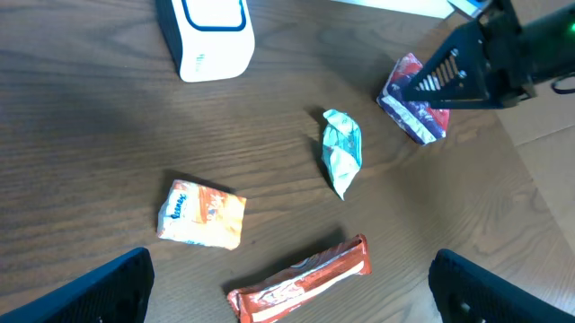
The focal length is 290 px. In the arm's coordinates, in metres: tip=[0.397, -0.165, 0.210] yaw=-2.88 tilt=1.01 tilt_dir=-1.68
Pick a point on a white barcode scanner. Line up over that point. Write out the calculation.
White barcode scanner: pixel (204, 25)
Where the gripper would land: (167, 288)
Error right in the image ≈ -0.022 m (measured in the arm's xy plane; from this camera angle, the point appears right of the landing spot)
Error up in the image ≈ 0.253 m
Image right, in the arm's axes = (cos(yaw), sin(yaw)) = (cos(-2.88), sin(-2.88)) = (-0.966, -0.259)
Image up, in the arm's axes = (-sin(yaw), cos(yaw)) = (0.259, -0.966)
Move = error right * image right + error up * image up = -0.022 * (-0.966, -0.259) + 0.253 * (0.259, -0.966) = (0.087, -0.239) m
New position = tip + move = (0.397, -0.165) + (0.087, -0.239) = (0.484, -0.404) m
Length of the move = sqrt(0.087^2 + (-0.239)^2) = 0.254 m
Lined up to begin with (within 0.02 m)? 0.254 >= 0.02, so no
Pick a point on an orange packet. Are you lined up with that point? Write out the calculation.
Orange packet: pixel (262, 301)
Where the gripper would land: (167, 288)
Error right in the image ≈ 0.085 m
Error up in the image ≈ -0.009 m
Image right, in the arm's axes = (cos(yaw), sin(yaw)) = (cos(-2.88), sin(-2.88)) = (-0.966, -0.259)
Image up, in the arm's axes = (-sin(yaw), cos(yaw)) = (0.259, -0.966)
Move = error right * image right + error up * image up = 0.085 * (-0.966, -0.259) + (-0.009) * (0.259, -0.966) = (-0.084, -0.013) m
New position = tip + move = (0.397, -0.165) + (-0.084, -0.013) = (0.313, -0.178) m
Length of the move = sqrt((-0.084)^2 + (-0.013)^2) = 0.085 m
Lined up (within 0.02 m)? 0.085 >= 0.02, so no
